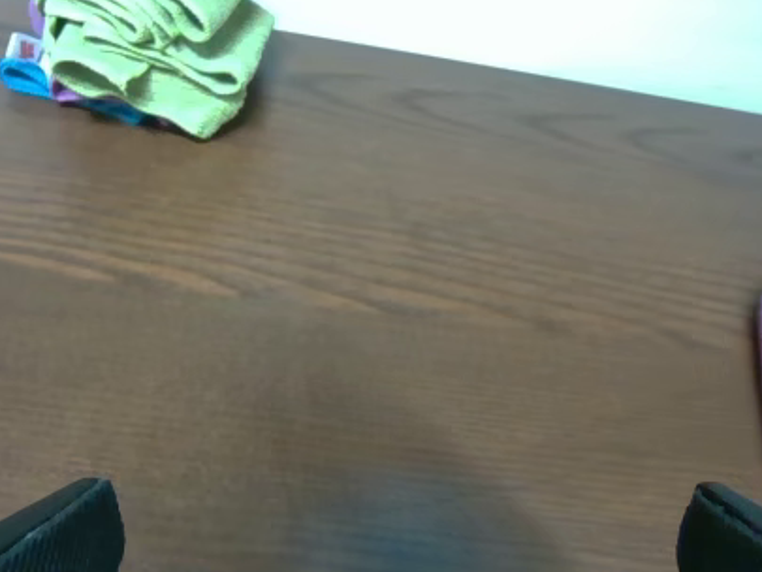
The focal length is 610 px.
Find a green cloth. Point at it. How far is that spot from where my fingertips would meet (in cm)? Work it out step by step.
Where the fingertips would meet: pixel (390, 512), depth ≈ 9.5 cm
Green cloth: pixel (158, 29), depth ≈ 36.3 cm
Ahead = object depth - fingertip depth = 36.3 - 9.5 = 26.8 cm
Right of the fingertips ≈ -14.1 cm
Down from the fingertips ≈ -19.3 cm
Straight-line distance = sqrt(ahead^2 + right^2 + down^2) = sqrt(26.8^2 + (-14.1)^2 + (-19.3)^2) = 35.9 cm
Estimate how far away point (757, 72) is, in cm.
61.7
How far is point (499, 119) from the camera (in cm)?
51.6
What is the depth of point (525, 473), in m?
0.270
